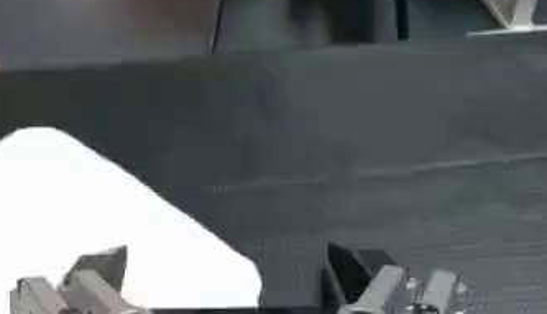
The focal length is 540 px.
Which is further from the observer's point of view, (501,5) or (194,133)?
(501,5)

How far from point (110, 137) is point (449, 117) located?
18.3 cm

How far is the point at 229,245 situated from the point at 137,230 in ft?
0.145

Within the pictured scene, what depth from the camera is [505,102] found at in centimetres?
29.4

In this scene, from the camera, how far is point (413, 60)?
1.058 ft

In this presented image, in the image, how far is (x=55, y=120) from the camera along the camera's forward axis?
0.309 meters

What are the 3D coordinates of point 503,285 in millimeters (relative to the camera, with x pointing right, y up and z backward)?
(89, -50, -226)

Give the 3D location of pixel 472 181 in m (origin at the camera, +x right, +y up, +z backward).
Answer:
(0.090, -0.011, -0.260)

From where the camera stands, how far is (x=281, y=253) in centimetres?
24.0

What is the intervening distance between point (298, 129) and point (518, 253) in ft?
0.382

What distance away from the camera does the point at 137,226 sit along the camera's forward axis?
25.0cm

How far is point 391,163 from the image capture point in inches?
10.66

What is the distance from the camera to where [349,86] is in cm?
31.1

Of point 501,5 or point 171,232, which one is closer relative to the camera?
point 171,232

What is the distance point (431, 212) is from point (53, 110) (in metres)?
0.220

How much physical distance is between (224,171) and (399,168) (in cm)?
8.6

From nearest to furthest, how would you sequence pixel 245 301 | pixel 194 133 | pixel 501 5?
pixel 245 301
pixel 194 133
pixel 501 5

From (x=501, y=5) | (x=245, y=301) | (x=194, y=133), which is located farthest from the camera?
(x=501, y=5)

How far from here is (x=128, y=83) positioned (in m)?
0.328

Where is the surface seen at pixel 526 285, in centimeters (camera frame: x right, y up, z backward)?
(9.8, -4.9, -22.5)

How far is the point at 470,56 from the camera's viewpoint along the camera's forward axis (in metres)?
0.321

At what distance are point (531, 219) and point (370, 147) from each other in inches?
3.02
